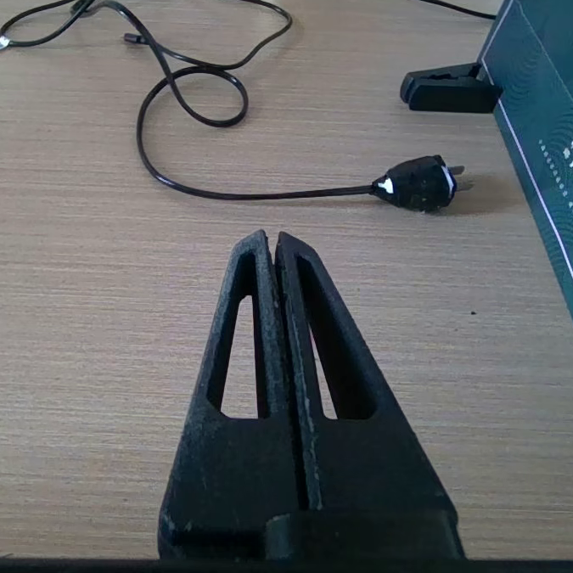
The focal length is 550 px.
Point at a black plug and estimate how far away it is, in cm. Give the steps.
Position in the image: (418, 185)
Edges: (385, 174), (458, 189)
Apparent size = √((458 - 385)² + (189 - 174)²) = 75 px
True size ≈ 4.9 cm
Distance = focal length × true size / apparent size = 550 × 4.9 / 75 = 35.9 cm
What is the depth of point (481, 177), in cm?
37.1
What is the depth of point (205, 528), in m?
0.07
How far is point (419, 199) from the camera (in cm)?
34.2
